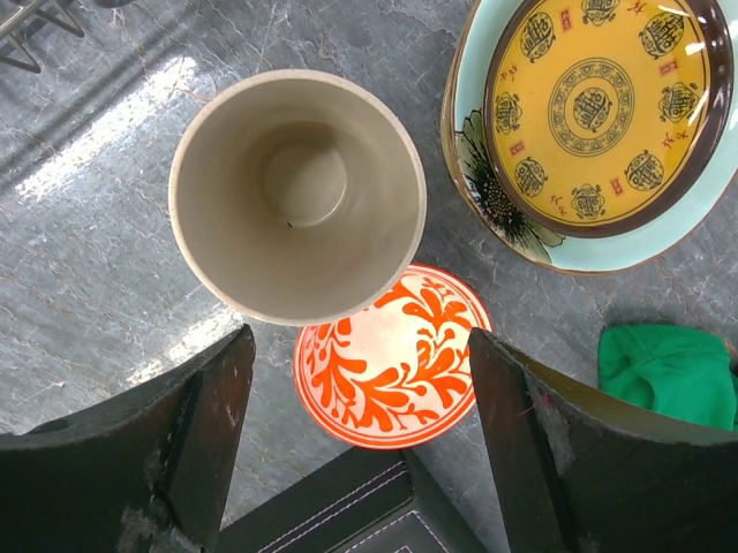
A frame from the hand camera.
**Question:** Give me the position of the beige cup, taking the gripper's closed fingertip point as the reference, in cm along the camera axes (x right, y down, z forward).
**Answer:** (-4.0, -7.9, 12.6)

